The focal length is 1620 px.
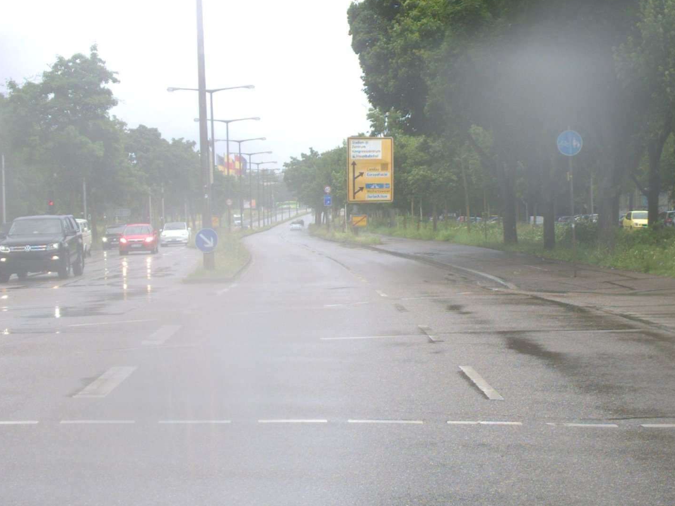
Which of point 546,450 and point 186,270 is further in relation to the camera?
point 186,270

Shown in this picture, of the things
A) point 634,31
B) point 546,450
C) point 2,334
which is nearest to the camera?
point 546,450

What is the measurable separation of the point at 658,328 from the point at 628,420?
9135mm

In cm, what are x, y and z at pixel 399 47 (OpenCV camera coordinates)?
(240, -790, 6277)

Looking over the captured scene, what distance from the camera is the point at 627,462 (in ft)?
33.1

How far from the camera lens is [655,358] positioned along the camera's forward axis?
55.3 ft

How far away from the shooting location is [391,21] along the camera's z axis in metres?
65.0

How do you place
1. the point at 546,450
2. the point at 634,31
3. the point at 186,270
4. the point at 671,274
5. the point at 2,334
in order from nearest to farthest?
1. the point at 546,450
2. the point at 2,334
3. the point at 671,274
4. the point at 186,270
5. the point at 634,31

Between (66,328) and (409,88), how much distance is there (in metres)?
42.6

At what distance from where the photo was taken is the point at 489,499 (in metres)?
8.80

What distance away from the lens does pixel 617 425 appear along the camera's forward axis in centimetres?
1186

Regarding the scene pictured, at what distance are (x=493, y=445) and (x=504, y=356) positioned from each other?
6.11m

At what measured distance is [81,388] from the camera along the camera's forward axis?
46.5 ft

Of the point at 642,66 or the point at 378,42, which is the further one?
the point at 378,42

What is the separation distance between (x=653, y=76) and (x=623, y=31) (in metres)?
4.65

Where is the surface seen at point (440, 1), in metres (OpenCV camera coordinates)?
(3.61, -8.81, 57.06)

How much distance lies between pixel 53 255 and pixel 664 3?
17687 mm

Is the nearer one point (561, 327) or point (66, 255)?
point (561, 327)

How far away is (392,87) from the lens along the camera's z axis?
65.5 m

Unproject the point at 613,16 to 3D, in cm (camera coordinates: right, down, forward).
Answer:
(738, -629, 4336)

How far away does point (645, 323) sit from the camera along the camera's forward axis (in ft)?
72.0

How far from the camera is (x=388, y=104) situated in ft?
217

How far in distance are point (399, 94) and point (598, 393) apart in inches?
2058
